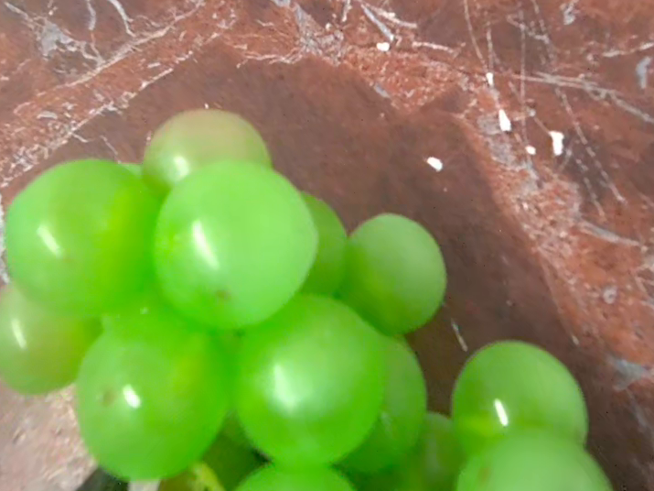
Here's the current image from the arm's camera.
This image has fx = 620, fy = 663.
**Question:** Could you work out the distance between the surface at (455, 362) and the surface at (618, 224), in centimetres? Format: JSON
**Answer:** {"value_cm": 4.1}

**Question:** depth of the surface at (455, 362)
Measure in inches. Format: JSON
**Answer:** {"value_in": 4.8}

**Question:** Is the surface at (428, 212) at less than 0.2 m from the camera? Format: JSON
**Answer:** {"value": true}

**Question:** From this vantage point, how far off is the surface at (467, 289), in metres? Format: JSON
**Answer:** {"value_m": 0.124}

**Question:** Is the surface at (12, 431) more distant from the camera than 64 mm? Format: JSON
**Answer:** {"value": true}

